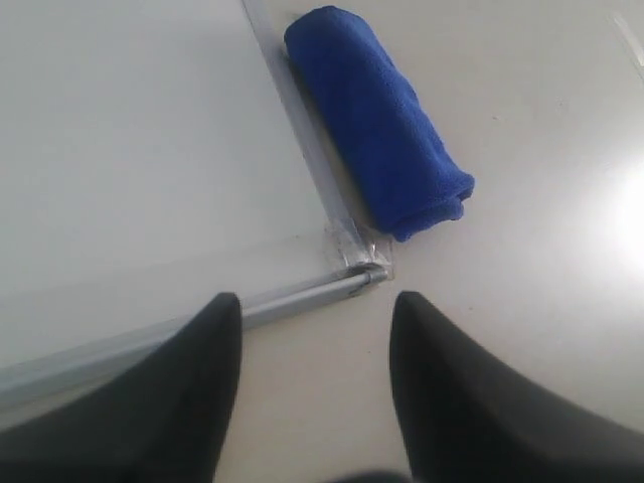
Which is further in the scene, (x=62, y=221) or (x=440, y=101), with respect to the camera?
(x=440, y=101)

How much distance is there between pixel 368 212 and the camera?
0.303 metres

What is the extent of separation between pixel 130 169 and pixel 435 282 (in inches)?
7.29

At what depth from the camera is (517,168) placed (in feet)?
1.286

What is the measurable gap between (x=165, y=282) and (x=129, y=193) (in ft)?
0.160

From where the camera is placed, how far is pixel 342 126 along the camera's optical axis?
0.302 meters

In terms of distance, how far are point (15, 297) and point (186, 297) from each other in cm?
6.8

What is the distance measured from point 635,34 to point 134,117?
0.623m

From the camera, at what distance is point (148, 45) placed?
288 mm

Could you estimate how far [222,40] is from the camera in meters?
0.315

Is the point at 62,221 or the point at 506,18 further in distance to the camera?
the point at 506,18

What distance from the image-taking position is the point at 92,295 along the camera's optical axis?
21.7 centimetres

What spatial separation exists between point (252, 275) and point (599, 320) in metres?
0.257

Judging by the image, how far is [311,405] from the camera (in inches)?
9.31

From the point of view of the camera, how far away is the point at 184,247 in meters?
0.245

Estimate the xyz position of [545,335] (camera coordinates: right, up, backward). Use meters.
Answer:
(0.146, -0.076, -0.324)

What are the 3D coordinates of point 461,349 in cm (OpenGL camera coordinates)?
(2.7, -2.5, -9.6)

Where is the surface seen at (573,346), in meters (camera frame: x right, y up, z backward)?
(0.168, -0.084, -0.331)

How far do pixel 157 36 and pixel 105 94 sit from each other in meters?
0.055

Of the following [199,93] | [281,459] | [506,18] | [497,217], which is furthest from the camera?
[506,18]

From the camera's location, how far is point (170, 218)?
24.9cm

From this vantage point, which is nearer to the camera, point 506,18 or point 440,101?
point 440,101

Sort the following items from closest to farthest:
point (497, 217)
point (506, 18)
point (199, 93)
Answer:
point (199, 93), point (497, 217), point (506, 18)
